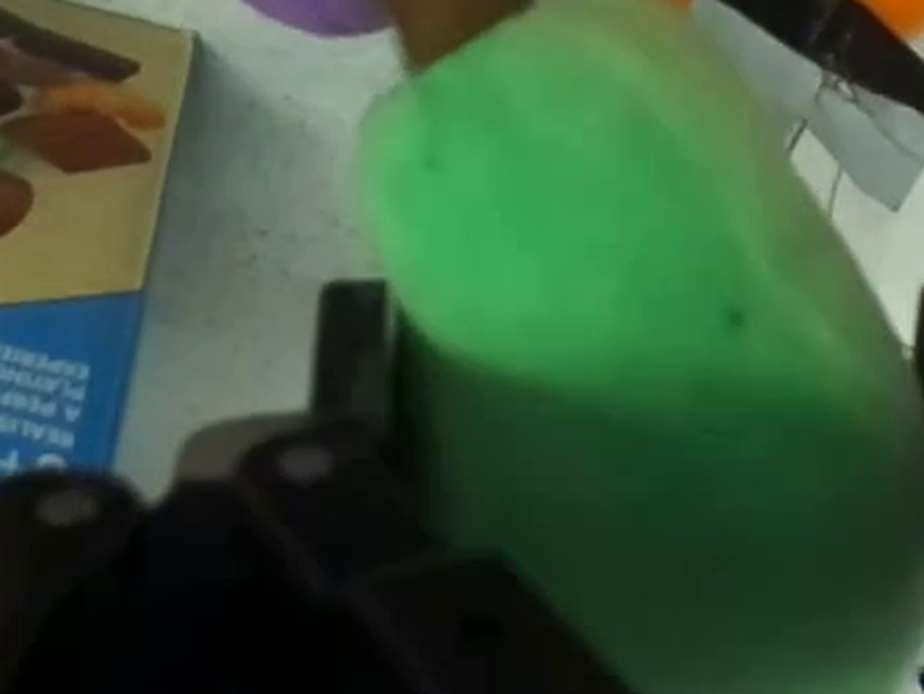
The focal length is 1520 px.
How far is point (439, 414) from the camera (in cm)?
14.9
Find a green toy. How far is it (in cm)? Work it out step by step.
Location: (659, 391)
Opposite edges: (418, 340), (847, 254)
Span in the image = sqrt((847 - 418)^2 + (340 - 254)^2) = 438 px
Actual span ≈ 4.3 cm
Depth = focal length * actual span / span in the image = 1520 * 4.3 / 438 = 14.9 cm
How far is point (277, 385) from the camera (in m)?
0.41
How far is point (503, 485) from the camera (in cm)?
14.5
